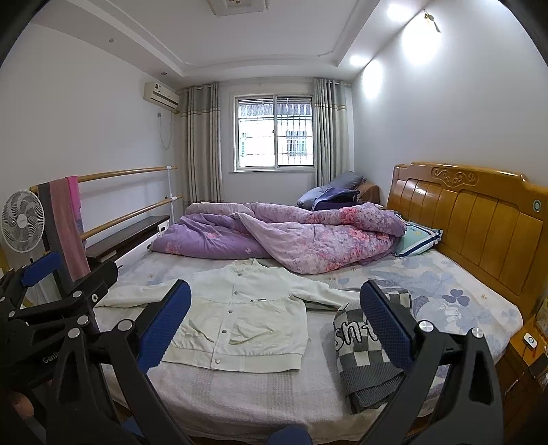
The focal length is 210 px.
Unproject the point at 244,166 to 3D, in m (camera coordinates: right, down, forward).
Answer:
(-0.528, -1.016, 3.641)

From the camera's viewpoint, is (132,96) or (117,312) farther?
(132,96)

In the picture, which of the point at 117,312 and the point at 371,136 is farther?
the point at 371,136

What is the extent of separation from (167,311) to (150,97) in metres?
3.338

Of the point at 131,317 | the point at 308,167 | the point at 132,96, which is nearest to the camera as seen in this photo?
the point at 131,317

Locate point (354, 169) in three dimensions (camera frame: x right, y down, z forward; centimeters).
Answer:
(142.7, -96.6, 350.1)

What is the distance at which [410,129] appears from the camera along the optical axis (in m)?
1.647

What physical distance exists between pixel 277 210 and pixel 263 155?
221.8 centimetres

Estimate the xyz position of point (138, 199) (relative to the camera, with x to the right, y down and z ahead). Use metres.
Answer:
(-1.839, -0.326, 2.429)

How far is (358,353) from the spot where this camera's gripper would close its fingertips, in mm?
514

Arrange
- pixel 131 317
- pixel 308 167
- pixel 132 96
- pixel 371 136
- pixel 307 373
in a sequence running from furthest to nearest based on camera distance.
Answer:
pixel 308 167 > pixel 371 136 > pixel 132 96 > pixel 131 317 > pixel 307 373

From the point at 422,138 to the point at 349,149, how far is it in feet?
6.695

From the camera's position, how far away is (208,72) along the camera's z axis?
262.5 centimetres

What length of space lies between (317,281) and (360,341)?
475 millimetres

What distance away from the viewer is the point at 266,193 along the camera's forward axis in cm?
364.2

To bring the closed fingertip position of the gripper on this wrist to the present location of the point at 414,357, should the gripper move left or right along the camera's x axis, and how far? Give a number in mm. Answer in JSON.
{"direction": "right", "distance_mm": 54}

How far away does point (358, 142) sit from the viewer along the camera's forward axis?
10.500ft

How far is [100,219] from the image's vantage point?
171.2 centimetres

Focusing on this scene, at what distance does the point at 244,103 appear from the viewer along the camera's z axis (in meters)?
3.377

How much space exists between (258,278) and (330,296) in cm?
34.3

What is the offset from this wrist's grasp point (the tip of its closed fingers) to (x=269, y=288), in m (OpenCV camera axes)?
(-0.024, 0.247, 0.773)

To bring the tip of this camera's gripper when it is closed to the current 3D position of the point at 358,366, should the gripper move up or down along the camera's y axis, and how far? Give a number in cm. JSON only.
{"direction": "down", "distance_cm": 34.2}

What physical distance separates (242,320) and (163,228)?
2.280 meters

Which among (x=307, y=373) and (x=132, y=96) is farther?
(x=132, y=96)

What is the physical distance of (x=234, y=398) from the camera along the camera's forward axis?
0.398 meters

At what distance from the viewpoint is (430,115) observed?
1.277 meters

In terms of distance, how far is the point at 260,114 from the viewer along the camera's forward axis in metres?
3.432
